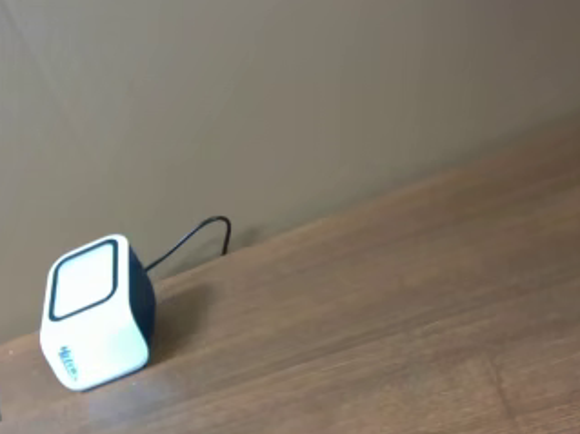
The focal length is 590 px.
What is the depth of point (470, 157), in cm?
61.6
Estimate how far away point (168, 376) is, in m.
0.485
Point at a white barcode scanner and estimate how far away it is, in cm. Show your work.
Pixel: (100, 291)
Edges: (41, 334), (151, 291)
Span in pixels = √((151 − 41)² + (334 − 291)²) = 118 px
Physical span ≈ 10.4 cm
Depth = focal length × physical span / span in pixels = 590 × 10.4 / 118 = 52.0 cm
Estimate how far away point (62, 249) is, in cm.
67.6
